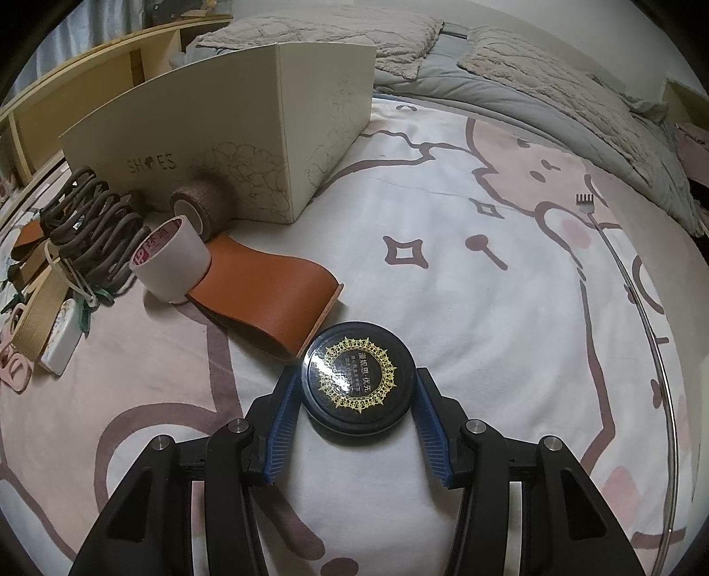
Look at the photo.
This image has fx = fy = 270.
**From the camera's view, to reach the tan leather strip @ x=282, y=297, which way must the tape roll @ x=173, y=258 travel horizontally? Answer in JSON.**
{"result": "right"}

**Does the round black tin @ x=358, y=372 need to move down or up in the image so that it reaches the tape roll? Answer in JSON.**
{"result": "up"}

**Looking through the camera, how would the tan leather strip @ x=282, y=297 have to move, left/right, up/down and forward/back, to end up at the round black tin @ x=358, y=372? Answer in inches. Positive means right and up and forward. Answer in JSON.**
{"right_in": 1.3, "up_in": -1.1, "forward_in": -0.4}

**width of the round black tin @ x=358, y=372 less than 1 in? Answer in JSON.**
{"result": false}

